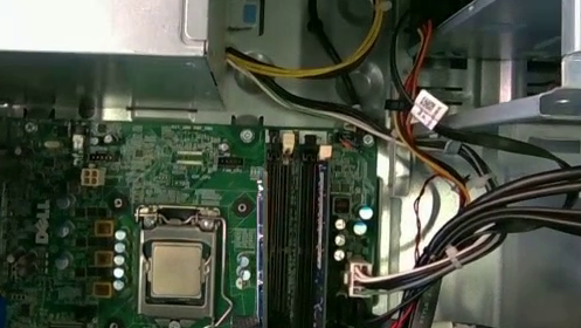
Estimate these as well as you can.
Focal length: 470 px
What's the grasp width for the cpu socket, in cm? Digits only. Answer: 4.3
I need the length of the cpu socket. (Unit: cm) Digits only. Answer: 6.7
